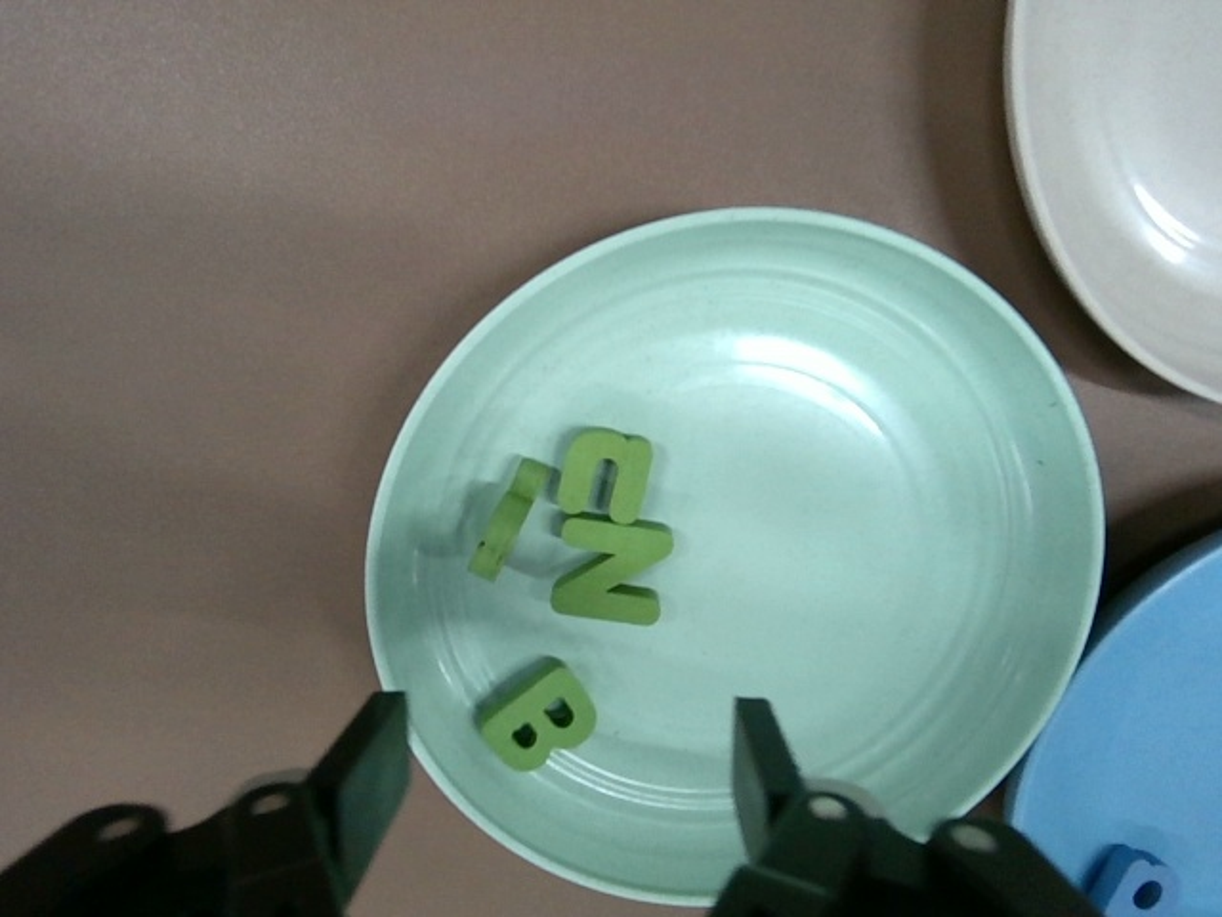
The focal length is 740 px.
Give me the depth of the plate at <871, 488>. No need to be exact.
21 cm
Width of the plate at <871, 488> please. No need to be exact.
19 cm
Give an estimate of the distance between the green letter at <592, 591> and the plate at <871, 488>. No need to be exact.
8 cm
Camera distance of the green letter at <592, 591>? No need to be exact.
20 cm
